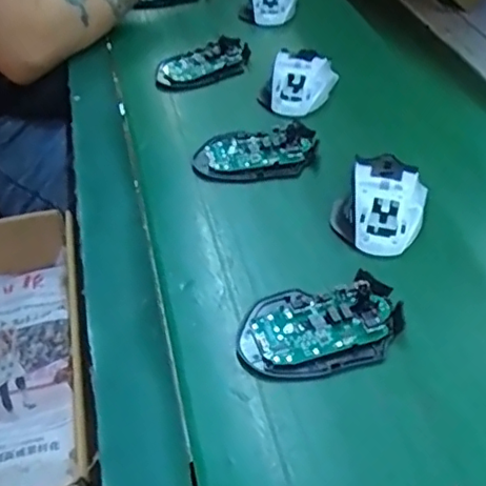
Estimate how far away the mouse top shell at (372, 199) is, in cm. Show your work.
Opposite edges: (403, 162), (361, 252)
Actual size ≈ 8.2 cm
Size in pixels = √((403 − 361)² + (252 − 162)²) = 99 px
Focal length ≈ 610 px
Distance from the camera = focal length × actual size ÷ size in pixels = 610 × 8.2 ÷ 99 = 50.5 cm
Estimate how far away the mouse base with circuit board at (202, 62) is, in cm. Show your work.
Opposite edges: (155, 82), (249, 49)
Actual size ≈ 11.3 cm
Size in pixels = √((249 − 155)² + (82 − 49)²) = 100 px
Distance from the camera = focal length × actual size ÷ size in pixels = 610 × 11.3 ÷ 100 = 68.9 cm
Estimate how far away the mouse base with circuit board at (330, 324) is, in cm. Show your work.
Opposite edges: (237, 355), (403, 308)
Actual size ≈ 12.1 cm
Size in pixels = √((403 − 237)² + (355 − 308)²) = 173 px
Distance from the camera = focal length × actual size ÷ size in pixels = 610 × 12.1 ÷ 173 = 42.7 cm
